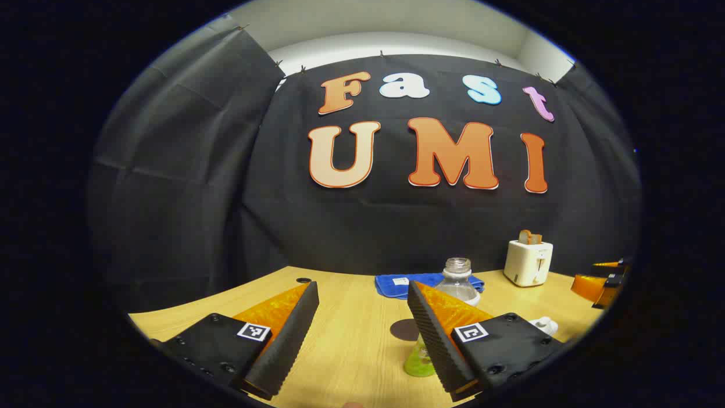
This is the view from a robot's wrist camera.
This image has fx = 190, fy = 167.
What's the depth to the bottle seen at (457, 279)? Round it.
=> The bottle seen at (457, 279) sits about 6 inches away.
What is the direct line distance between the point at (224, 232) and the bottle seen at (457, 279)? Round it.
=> Just about 32 inches.
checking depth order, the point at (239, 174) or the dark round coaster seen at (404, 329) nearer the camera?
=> The dark round coaster seen at (404, 329).
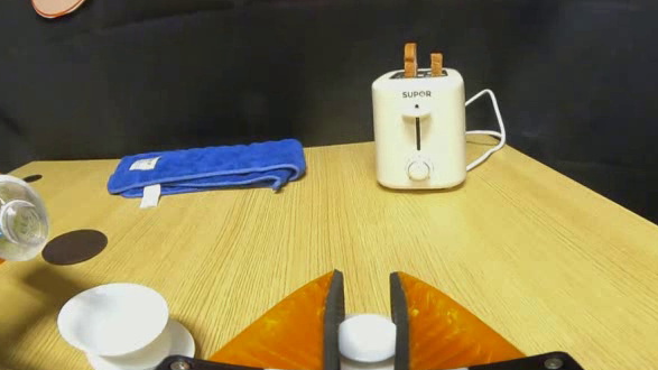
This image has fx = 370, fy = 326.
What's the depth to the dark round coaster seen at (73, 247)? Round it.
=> The dark round coaster seen at (73, 247) sits about 15 inches away.
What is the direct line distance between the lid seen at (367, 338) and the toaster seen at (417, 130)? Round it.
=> Just about 15 inches.
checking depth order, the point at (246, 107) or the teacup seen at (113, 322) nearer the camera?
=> The teacup seen at (113, 322).
